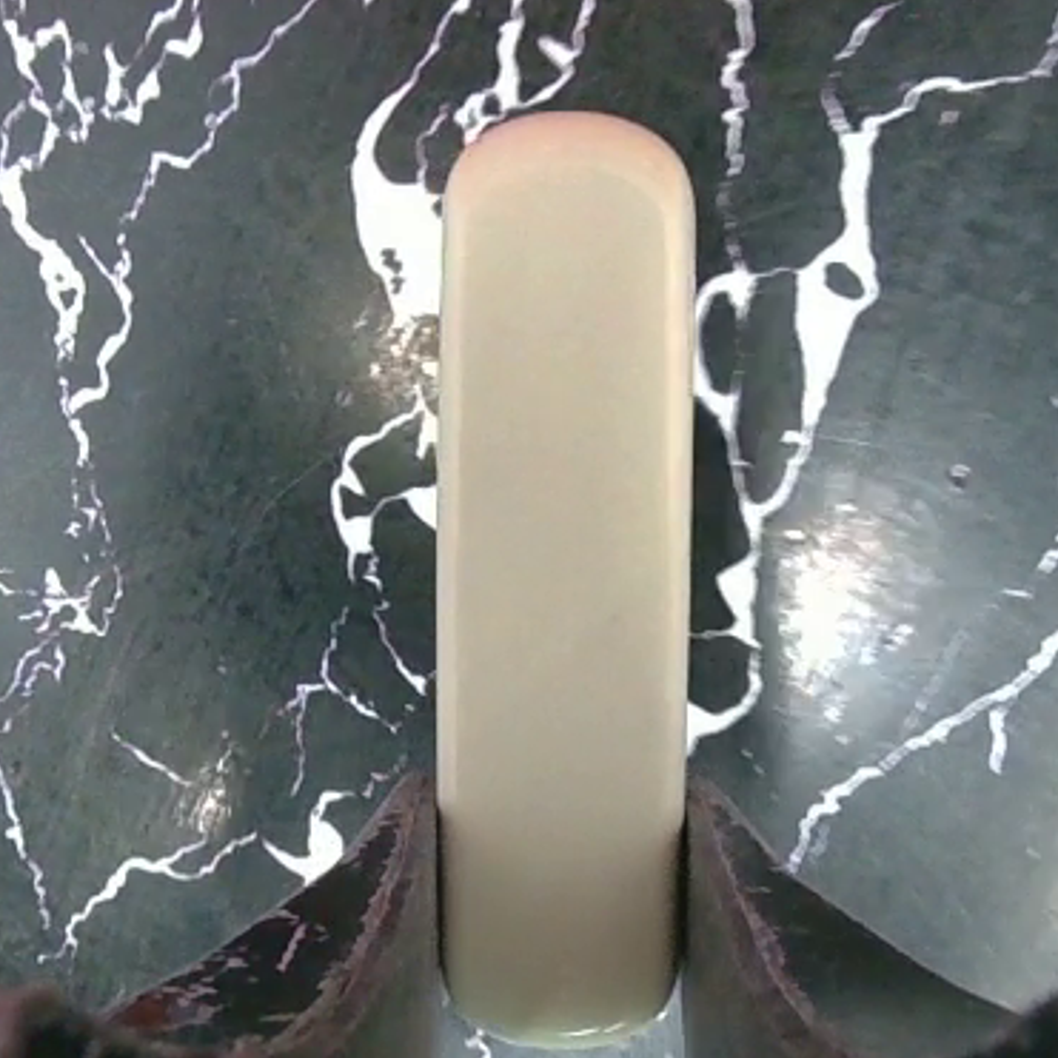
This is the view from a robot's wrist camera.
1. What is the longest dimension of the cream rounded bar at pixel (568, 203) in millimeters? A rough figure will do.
106 mm.
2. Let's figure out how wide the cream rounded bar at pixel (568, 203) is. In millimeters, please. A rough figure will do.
28 mm.
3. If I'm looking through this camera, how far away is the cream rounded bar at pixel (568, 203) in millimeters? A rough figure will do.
121 mm.
